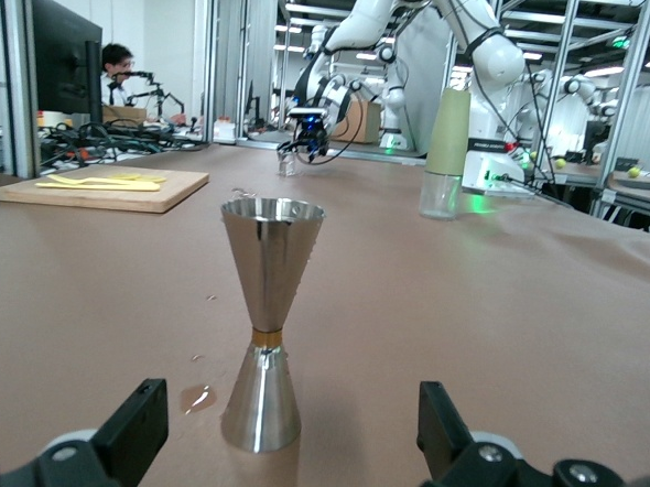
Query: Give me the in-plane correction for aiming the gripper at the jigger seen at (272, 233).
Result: Left by 1.0 cm, up by 5.9 cm
